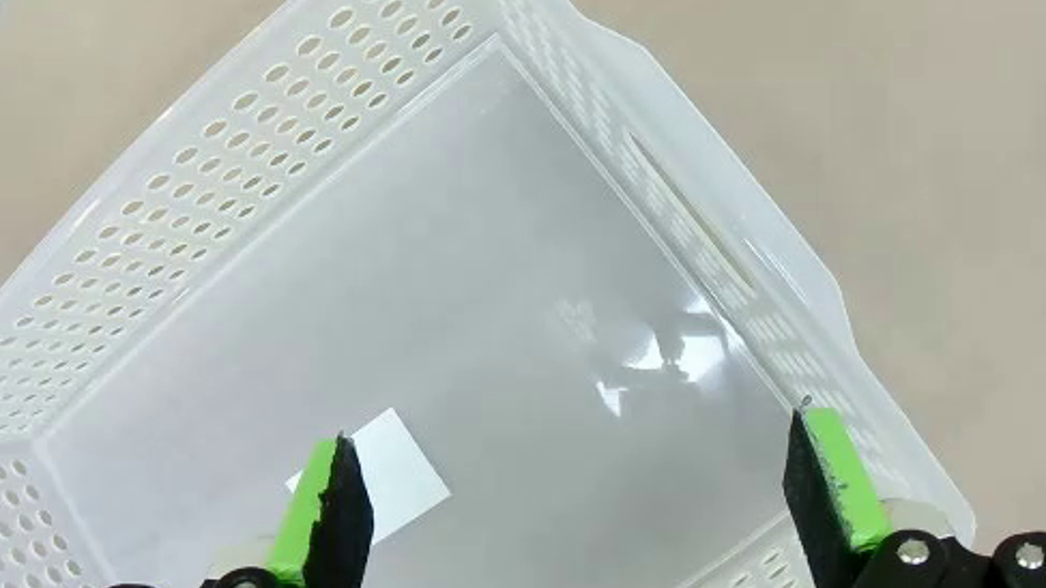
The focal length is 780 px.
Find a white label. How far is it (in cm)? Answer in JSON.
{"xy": [404, 486], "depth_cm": 24.7}
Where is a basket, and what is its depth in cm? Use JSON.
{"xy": [437, 224], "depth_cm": 25.4}
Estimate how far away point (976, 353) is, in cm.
22.4
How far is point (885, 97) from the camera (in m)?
0.236
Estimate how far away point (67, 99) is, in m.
0.284
